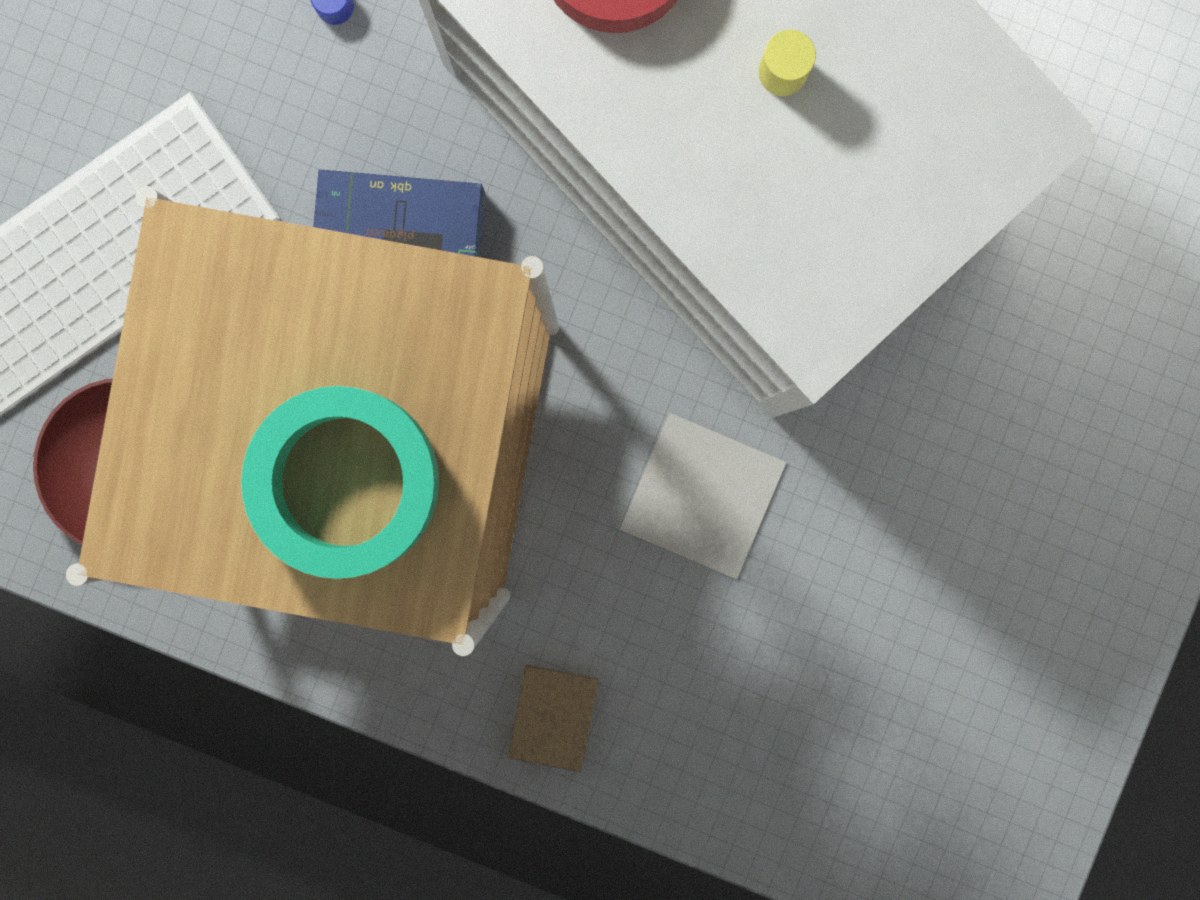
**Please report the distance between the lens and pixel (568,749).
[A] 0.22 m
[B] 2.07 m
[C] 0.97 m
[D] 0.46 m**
B

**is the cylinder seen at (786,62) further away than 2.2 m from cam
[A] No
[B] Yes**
A

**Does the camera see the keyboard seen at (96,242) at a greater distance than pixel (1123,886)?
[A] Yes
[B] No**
B

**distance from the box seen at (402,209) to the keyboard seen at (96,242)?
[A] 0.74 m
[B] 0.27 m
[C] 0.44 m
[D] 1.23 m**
B

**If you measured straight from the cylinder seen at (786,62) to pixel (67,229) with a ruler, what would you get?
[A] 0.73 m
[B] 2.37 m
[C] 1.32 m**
A

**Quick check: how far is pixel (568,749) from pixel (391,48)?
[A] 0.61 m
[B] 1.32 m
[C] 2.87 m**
A

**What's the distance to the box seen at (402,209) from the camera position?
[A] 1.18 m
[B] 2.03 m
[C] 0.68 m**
B

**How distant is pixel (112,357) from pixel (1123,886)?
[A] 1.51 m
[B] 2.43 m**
A

